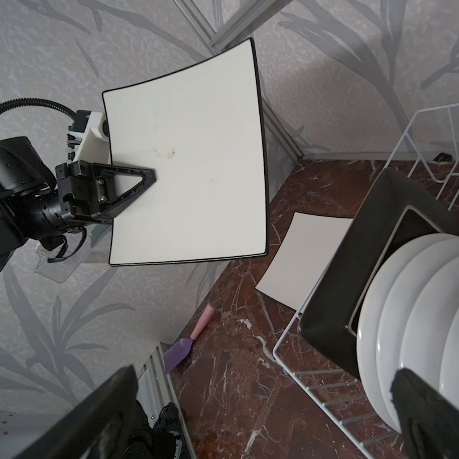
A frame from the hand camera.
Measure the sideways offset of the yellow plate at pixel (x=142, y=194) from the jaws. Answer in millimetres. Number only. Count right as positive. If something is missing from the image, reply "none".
none
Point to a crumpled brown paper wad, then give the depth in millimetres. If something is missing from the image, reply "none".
none
From the wrist camera view, how far is the black plate at pixel (x=340, y=282) from the fingertips? Answer in millimetres. Number only. If something is missing from the image, reply "none".
178
